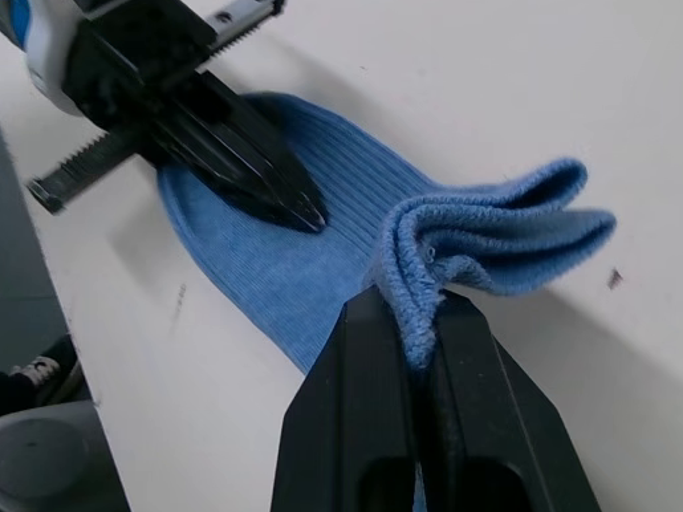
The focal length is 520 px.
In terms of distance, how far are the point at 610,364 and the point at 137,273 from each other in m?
0.168

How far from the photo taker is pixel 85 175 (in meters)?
0.195

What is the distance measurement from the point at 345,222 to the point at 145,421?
0.094m

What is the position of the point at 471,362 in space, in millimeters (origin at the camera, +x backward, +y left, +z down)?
(-68, -17, 14)

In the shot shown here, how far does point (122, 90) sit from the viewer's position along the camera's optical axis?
0.187 metres

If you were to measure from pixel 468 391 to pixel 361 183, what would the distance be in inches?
5.31

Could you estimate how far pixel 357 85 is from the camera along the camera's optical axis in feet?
0.743

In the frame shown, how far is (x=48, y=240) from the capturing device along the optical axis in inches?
8.85

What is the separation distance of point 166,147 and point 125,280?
54 millimetres

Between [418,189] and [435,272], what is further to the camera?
[418,189]

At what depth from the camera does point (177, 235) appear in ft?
0.678

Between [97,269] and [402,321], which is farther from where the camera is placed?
[97,269]

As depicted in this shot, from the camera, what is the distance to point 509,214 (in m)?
0.091

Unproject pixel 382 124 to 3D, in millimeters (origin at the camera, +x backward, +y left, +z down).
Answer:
(-210, -17, -54)

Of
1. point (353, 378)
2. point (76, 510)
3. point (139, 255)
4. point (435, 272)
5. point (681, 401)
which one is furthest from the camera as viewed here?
point (76, 510)

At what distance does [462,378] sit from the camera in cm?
6.6

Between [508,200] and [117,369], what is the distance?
0.497 ft

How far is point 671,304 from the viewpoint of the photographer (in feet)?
0.481

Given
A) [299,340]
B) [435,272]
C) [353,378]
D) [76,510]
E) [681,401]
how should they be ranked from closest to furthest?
[353,378], [435,272], [681,401], [299,340], [76,510]

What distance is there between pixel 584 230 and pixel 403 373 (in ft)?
0.175

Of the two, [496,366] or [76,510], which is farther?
[76,510]

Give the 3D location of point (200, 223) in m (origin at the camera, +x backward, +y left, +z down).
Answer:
(-0.201, 0.054, -0.012)

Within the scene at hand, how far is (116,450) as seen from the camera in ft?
0.559
